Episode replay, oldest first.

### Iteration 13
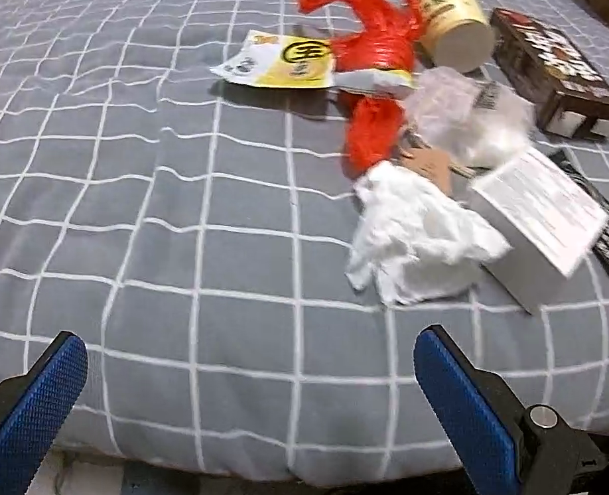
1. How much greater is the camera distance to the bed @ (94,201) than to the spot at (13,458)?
16.4 centimetres
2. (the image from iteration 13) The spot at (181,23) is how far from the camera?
35.6 centimetres
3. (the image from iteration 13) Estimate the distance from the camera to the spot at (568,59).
29.9 centimetres

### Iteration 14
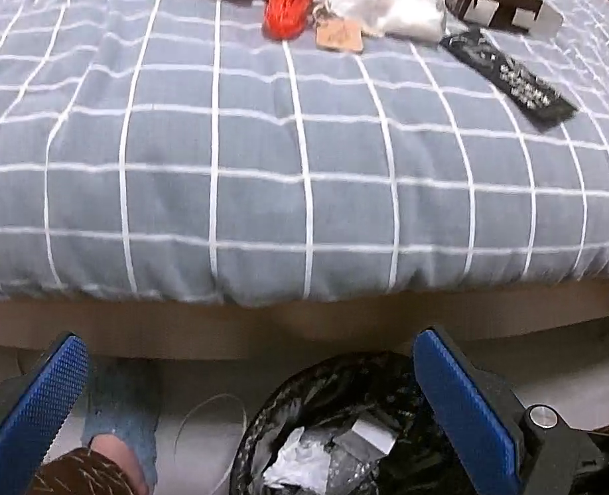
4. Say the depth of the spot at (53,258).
19.7 centimetres
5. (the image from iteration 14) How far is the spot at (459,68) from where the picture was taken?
26.6 centimetres
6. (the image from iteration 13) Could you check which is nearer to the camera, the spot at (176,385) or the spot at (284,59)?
The spot at (176,385)
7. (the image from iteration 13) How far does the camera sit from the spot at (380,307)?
20.3 centimetres
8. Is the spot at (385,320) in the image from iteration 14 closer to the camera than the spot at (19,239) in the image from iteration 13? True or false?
False
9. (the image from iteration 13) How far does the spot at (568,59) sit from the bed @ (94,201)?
41.9 centimetres
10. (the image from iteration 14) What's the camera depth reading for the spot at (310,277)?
21.3 centimetres
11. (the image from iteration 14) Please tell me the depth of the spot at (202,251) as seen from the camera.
20.3 centimetres
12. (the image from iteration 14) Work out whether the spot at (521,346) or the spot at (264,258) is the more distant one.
The spot at (521,346)
